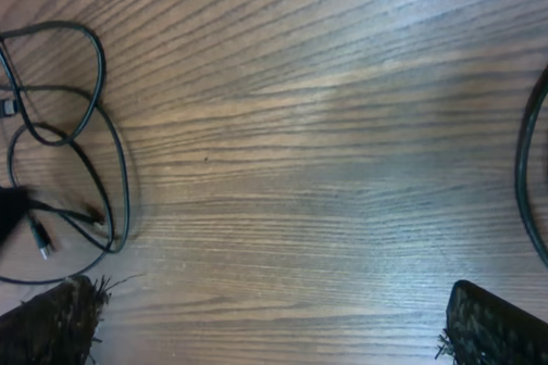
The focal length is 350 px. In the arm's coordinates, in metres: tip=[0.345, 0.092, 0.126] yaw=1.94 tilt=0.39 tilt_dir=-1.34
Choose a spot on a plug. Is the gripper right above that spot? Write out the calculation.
Plug: pixel (0, 109)
Spot straight below the gripper: (364, 150)
Offset right in the image: about -0.346 m
Offset up in the image: about -0.004 m
Image right, in the arm's axes = (cos(yaw), sin(yaw)) = (cos(1.94), sin(1.94)) = (-0.361, 0.933)
Image up, in the arm's axes = (-sin(yaw), cos(yaw)) = (-0.933, -0.361)
Move = offset right * image right + offset up * image up = -0.346 * (-0.361, 0.933) + (-0.004) * (-0.933, -0.361) = (0.129, -0.321) m
New position = tip + move = (0.345, 0.092) + (0.129, -0.321) = (0.474, -0.229) m
Distance to move = sqrt(0.129^2 + (-0.321)^2) = 0.346 m
Lined up (within 0.02 m)? 0.346 >= 0.02, so no
